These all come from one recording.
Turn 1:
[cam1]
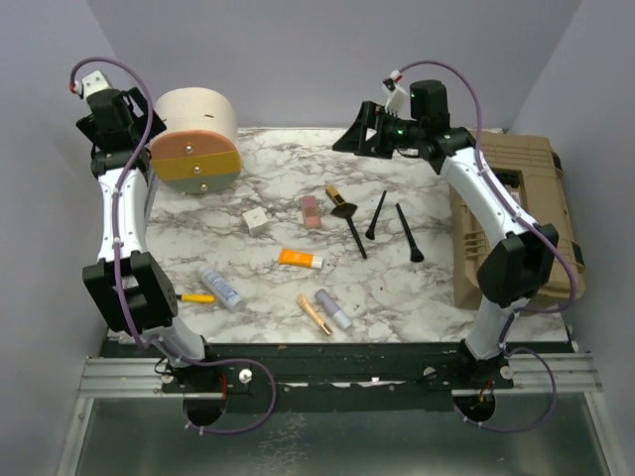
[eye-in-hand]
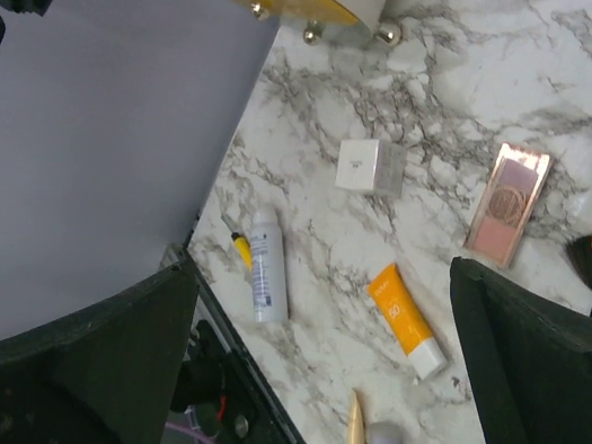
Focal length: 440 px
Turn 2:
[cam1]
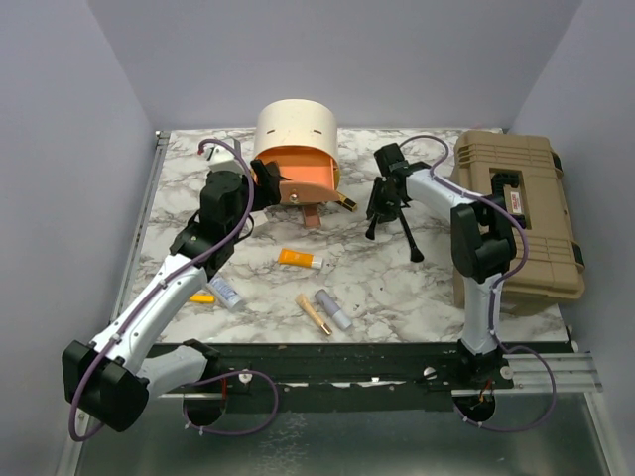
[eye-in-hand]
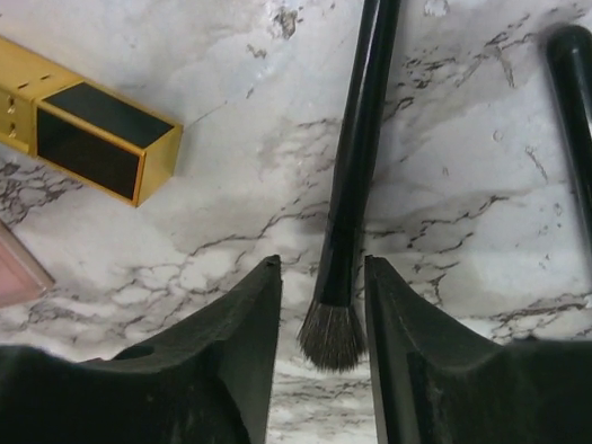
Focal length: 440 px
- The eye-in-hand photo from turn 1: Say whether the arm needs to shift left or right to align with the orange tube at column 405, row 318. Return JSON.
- {"result": "right"}
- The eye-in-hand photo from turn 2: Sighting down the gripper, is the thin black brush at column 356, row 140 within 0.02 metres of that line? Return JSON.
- {"result": false}
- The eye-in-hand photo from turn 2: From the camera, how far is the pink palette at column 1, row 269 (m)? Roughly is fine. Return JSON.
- {"result_m": 0.20}
